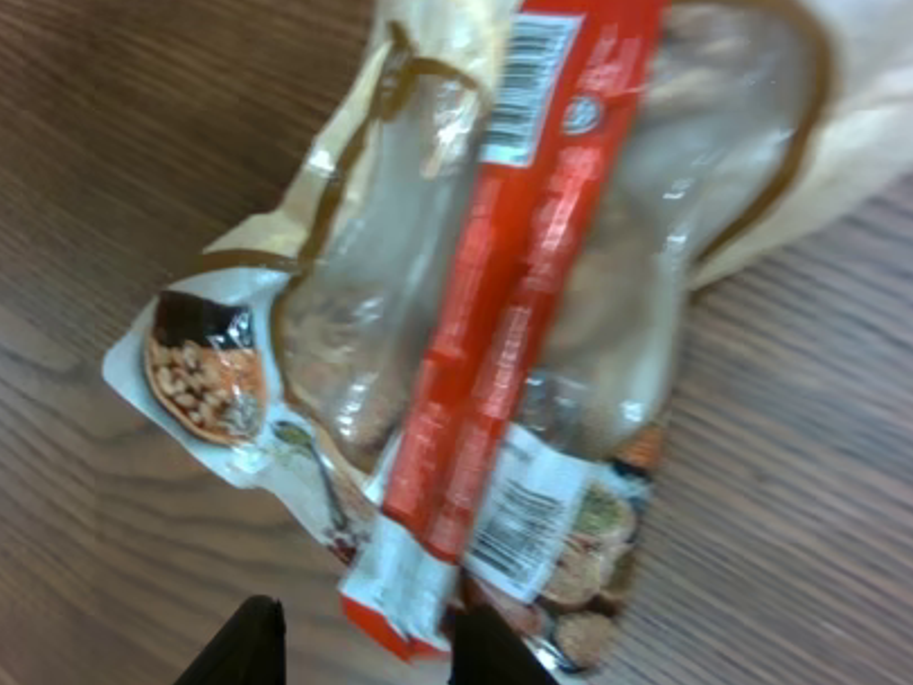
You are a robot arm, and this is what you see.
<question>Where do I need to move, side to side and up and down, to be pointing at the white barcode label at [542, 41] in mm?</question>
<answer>right by 34 mm and up by 70 mm</answer>
